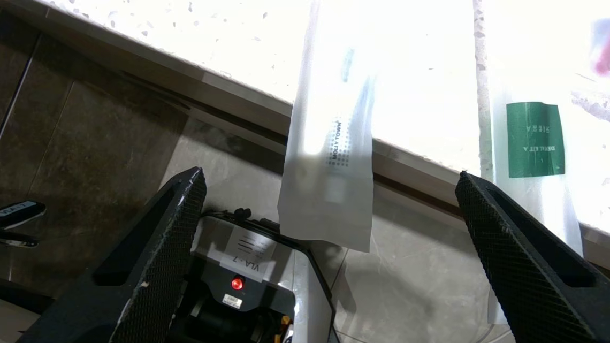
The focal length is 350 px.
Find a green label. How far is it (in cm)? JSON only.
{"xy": [533, 119], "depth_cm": 13.2}
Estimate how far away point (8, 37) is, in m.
0.445
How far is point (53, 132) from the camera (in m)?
0.570
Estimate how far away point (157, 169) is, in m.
0.956
